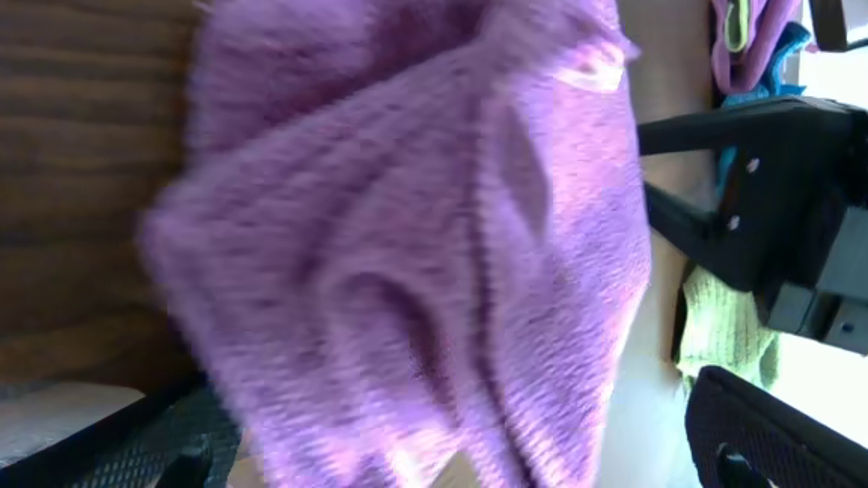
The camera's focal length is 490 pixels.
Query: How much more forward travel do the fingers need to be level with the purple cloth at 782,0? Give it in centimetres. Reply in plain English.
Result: Looking down the gripper's axis, the fingertips are behind the purple cloth at 782,0 by 34.5 centimetres.
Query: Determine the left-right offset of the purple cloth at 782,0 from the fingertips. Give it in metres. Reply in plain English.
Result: Centering the tool tip on the purple cloth at 782,0 calls for a sideways translation of 0.252 metres right.
